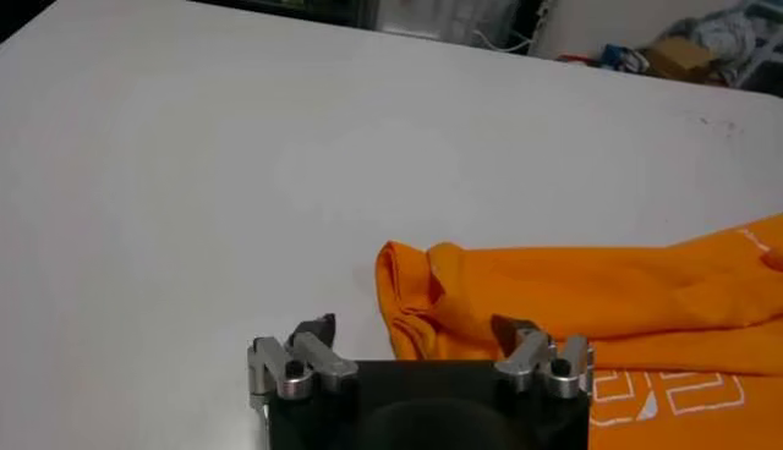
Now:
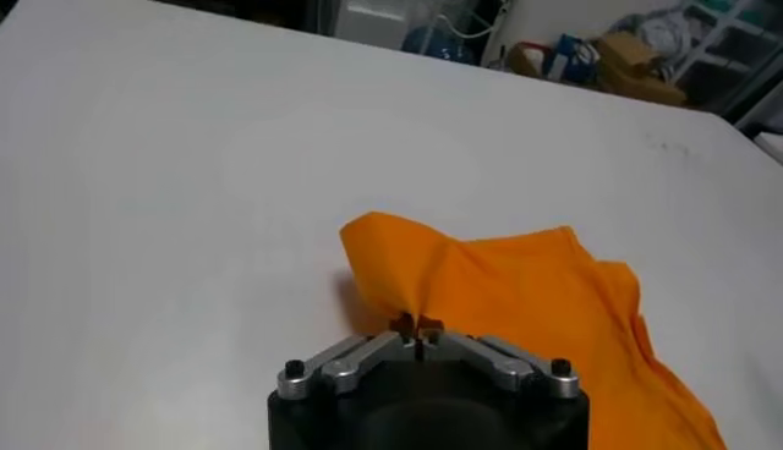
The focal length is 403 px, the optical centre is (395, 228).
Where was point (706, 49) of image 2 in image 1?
[774, 48]
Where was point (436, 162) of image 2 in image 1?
[430, 124]
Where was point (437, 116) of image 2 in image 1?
[438, 88]
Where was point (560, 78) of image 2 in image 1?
hidden
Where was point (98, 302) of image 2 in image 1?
[63, 218]
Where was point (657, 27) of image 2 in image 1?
[715, 29]
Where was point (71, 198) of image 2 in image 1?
[61, 138]
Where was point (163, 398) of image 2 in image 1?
[103, 299]
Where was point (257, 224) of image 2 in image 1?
[232, 166]
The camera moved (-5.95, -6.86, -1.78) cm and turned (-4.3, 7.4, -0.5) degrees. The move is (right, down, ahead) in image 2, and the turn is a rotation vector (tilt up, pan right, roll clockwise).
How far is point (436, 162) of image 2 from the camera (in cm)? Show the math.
In image 1: (430, 124)
Lens distortion: small
Without the rotation = (430, 124) rotated by (4.3, -7.4, 0.5) degrees = (379, 91)
Shift in y = 91 - 162 = -71 px
Pixels from centre = 91 - 228 = -137 px
Depth = (focal length * move down - pixels from centre * move ahead) / shift = (403 * (-6.86) - (-137) * (-1.78)) / (-71) = (-2764.58 - 243.86) / (-71) = -3008.44 / (-71) = 42.4 cm
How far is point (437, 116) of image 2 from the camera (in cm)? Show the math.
In image 1: (438, 88)
Lens distortion: small
Without the rotation = (438, 88) rotated by (4.3, -7.4, 0.5) degrees = (388, 54)
Shift in y = 54 - 116 = -62 px
Pixels from centre = 54 - 228 = -174 px
Depth = (focal length * move down - pixels from centre * move ahead) / shift = (403 * (-6.86) - (-174) * (-1.78)) / (-62) = (-2764.58 - 309.72) / (-62) = -3074.3 / (-62) = 49.6 cm
